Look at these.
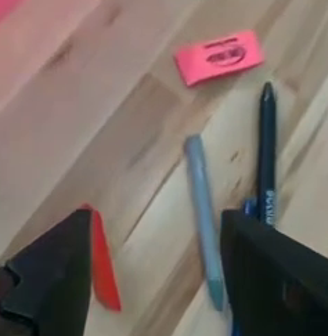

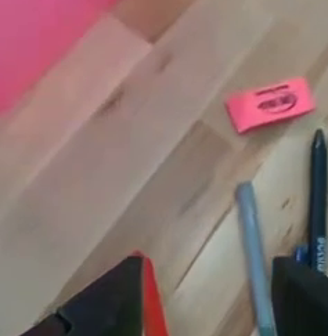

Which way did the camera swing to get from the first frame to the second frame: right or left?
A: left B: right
A
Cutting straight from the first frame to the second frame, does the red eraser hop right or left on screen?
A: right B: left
A
